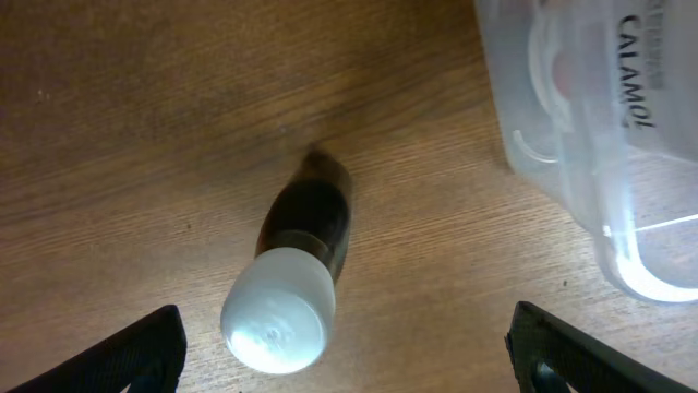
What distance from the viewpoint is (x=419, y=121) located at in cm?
18.4

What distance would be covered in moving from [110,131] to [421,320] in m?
0.210

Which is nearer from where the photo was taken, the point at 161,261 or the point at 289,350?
the point at 289,350

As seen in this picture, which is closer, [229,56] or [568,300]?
[229,56]

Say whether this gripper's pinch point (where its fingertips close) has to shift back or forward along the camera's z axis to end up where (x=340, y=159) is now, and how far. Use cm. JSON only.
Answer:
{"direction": "forward", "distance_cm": 9.6}

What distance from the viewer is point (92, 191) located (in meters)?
0.203

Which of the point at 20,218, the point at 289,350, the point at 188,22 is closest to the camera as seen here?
the point at 289,350

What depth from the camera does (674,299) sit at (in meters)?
0.095

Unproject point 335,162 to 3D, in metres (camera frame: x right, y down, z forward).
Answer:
(-0.008, -0.019, 0.192)

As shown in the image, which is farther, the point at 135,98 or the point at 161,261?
the point at 161,261

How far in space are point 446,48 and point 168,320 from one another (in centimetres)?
16.3

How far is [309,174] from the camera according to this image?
19.0 cm

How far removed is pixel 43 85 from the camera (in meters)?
0.186

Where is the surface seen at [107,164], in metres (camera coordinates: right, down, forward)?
(-0.137, -0.019, 0.197)

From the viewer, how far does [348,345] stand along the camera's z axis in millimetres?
228

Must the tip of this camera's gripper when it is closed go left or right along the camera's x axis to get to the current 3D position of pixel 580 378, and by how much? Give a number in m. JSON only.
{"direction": "right", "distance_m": 0.045}

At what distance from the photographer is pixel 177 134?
0.191m

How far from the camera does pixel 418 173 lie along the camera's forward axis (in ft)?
0.630

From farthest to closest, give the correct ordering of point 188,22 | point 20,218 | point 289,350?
point 20,218
point 188,22
point 289,350

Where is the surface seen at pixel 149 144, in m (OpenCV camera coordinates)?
(-0.110, -0.029, 0.193)

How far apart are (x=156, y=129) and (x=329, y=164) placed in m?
0.096

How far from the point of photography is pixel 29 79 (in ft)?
0.608

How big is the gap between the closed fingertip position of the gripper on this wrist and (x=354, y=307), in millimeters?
128

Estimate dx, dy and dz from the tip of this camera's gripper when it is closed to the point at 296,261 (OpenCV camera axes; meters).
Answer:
(-0.014, -0.016, 0.005)

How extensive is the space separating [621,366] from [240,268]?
190 mm

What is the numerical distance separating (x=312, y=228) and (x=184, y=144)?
113mm

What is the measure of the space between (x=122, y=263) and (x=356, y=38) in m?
0.190
